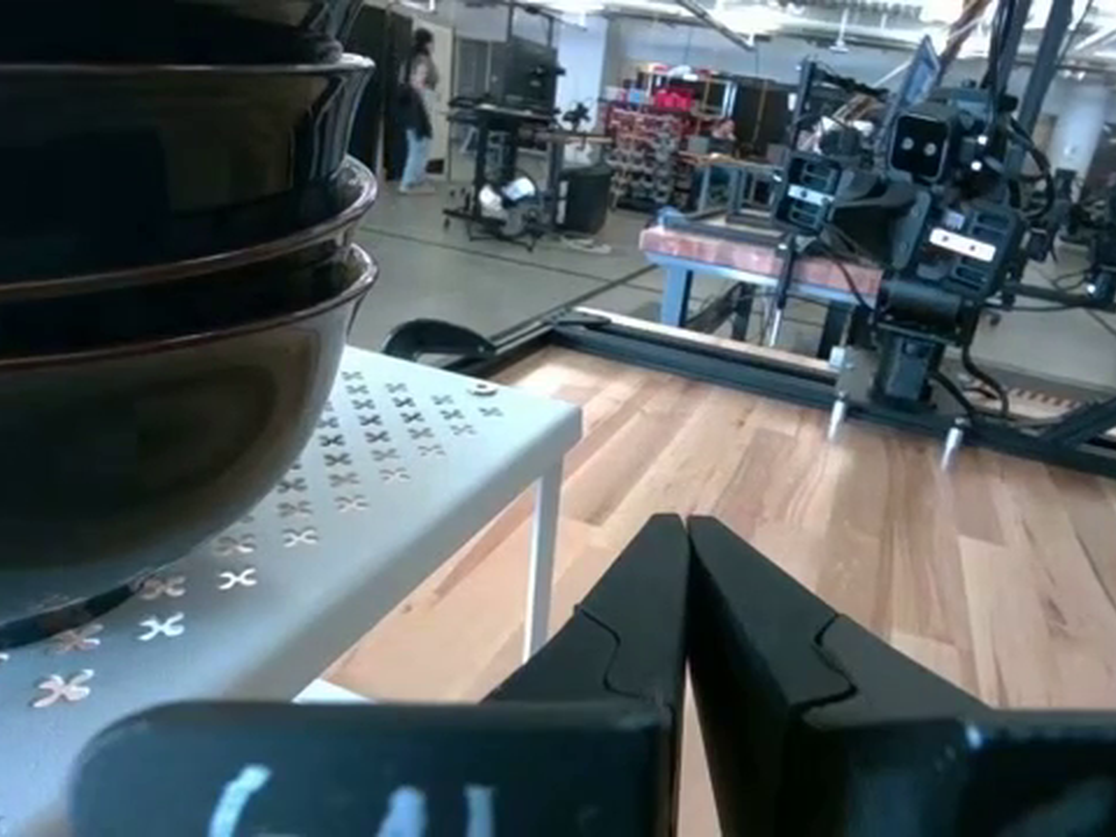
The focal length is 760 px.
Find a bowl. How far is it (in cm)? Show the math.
Position in the image: (66, 170)
Endpoints: (122, 67), (125, 267)
Apparent size = √((125 − 122)² + (267 − 67)²) = 200 px
Physical size ≈ 2.4 cm
Distance = focal length × physical size / apparent size = 760 × 2.4 / 200 = 9.1 cm
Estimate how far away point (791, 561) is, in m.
0.48
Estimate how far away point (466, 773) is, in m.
0.04
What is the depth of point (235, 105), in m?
0.10
